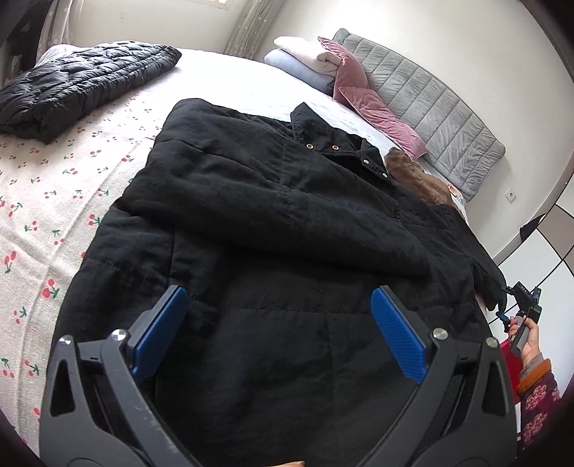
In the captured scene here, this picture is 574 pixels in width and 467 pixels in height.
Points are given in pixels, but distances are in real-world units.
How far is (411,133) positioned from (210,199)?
56.79 inches

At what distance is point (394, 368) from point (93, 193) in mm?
296

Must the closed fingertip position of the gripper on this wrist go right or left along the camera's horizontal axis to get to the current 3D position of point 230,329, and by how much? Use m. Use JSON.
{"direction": "left", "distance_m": 0.027}

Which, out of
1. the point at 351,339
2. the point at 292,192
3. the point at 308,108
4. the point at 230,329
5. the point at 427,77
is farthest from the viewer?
the point at 427,77

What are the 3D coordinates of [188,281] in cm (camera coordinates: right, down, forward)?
(-5.2, 3.2, 12.0)

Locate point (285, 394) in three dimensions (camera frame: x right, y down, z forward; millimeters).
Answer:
(4, 94, 97)

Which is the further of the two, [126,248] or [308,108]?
[308,108]

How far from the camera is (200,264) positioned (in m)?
0.129

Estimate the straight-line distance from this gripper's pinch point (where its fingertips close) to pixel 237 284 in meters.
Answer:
0.026

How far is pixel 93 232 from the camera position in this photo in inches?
4.94

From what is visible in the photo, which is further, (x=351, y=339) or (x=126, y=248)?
(x=351, y=339)

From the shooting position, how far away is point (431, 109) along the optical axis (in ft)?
3.806

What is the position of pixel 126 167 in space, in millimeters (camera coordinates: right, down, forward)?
(-153, -60, 180)

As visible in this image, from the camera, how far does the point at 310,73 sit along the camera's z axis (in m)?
1.192

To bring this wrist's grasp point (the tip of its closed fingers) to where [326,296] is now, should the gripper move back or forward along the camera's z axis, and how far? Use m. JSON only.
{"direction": "forward", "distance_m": 0.029}

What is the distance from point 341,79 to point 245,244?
4.863 ft

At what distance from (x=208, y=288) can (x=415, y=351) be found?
0.371 ft

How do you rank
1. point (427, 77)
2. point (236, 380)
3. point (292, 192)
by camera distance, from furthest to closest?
point (427, 77)
point (292, 192)
point (236, 380)

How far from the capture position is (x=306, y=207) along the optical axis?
179mm

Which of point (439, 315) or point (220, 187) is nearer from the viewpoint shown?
point (220, 187)

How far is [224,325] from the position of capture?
0.115 meters

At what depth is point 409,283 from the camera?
8.57 inches

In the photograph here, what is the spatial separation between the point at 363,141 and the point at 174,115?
1.319 feet

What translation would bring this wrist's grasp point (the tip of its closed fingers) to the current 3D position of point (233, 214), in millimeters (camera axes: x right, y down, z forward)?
(-30, -43, 19)

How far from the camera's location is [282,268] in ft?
0.526

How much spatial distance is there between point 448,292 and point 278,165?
28.7cm

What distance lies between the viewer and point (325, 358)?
12.2 centimetres
